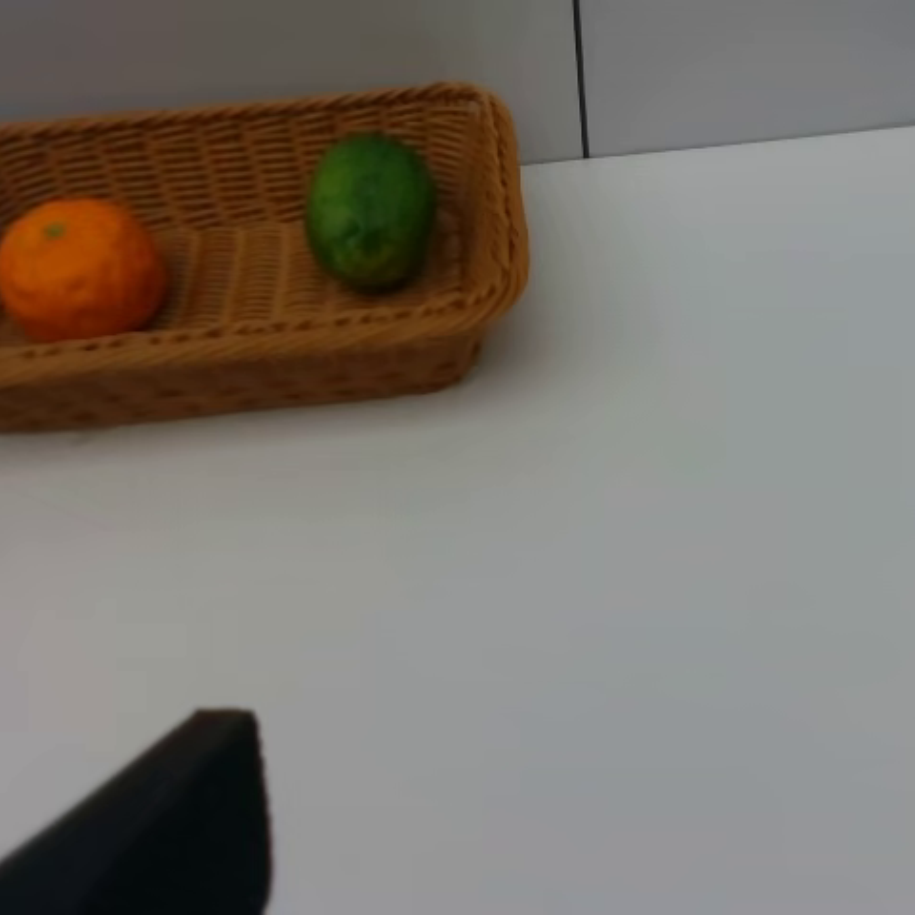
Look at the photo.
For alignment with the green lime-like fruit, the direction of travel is left.
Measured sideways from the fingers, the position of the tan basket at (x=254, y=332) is 0.137 meters left.
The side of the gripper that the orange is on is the left.
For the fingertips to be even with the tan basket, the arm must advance 0.333 meters.
